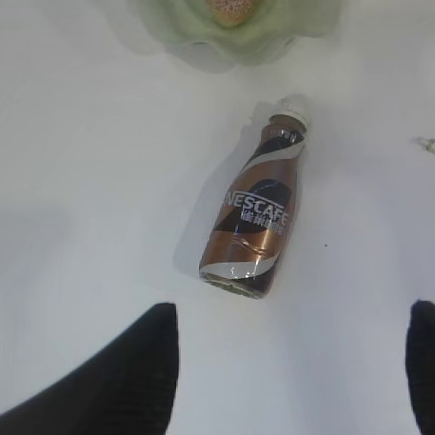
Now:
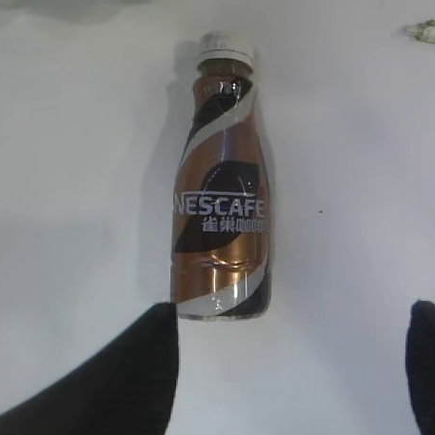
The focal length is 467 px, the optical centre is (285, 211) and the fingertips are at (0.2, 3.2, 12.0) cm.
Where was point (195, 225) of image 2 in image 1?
[237, 214]
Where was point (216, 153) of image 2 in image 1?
[266, 173]
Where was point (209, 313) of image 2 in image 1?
[227, 277]
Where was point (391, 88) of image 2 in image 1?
[400, 177]
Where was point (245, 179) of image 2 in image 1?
[280, 195]
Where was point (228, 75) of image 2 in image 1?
[289, 127]
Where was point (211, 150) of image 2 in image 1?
[264, 170]
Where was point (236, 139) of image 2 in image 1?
[282, 168]
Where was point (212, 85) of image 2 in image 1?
[277, 130]
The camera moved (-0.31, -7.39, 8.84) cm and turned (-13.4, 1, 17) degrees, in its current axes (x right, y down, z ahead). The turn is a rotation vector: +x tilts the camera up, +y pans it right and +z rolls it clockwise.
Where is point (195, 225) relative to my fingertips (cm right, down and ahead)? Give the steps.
In image 1: (237, 214)
Lens distortion: small
With the camera's turn undone = (237, 214) rotated by (13.4, -1, -17) degrees = (214, 120)
Parallax in y = 120 - 225 = -105 px
Pixels from centre = 120 - 211 = -91 px
Depth = (focal length * move down - pixels from centre * move ahead) / parallax = (467 * (-7.39) - (-91) * 8.84) / (-105) = (-3451.13 - (-804.44)) / (-105) = -2646.69 / (-105) = 25.2 cm
Right of the camera = (x - centre x) * depth / focal length = (195 - 285) * 25.2 / 467 = -4.9 cm
Down from the camera = (y - centre y) * depth / focal length = (225 - 211) * 25.2 / 467 = 0.8 cm
Offset = (right, down, depth) - fingertips = (-4.9, 0.8, 25.2) - (0.2, 3.2, 12.0) = (-5.1, -2.4, 13.2) cm
Between the fingers? no
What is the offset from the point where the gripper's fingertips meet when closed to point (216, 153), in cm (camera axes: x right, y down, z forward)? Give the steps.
In image 1: (266, 173)
Lens distortion: small
With the camera's turn undone = (266, 173) rotated by (13.4, -1, -17) degrees = (229, 69)
Parallax in y = 69 - 153 = -84 px
Pixels from centre = 69 - 211 = -142 px
Depth = (focal length * move down - pixels from centre * move ahead) / parallax = (467 * (-7.39) - (-142) * 8.84) / (-84) = (-3451.13 - (-1255.28)) / (-84) = -2195.85 / (-84) = 26.1 cm
Right of the camera = (x - centre x) * depth / focal length = (216 - 285) * 26.1 / 467 = -3.9 cm
Down from the camera = (y - centre y) * depth / focal length = (153 - 211) * 26.1 / 467 = -3.2 cm
Offset = (right, down, depth) - fingertips = (-3.9, -3.2, 26.1) - (0.2, 3.2, 12.0) = (-4.1, -6.4, 14.1) cm
Between the fingers? no
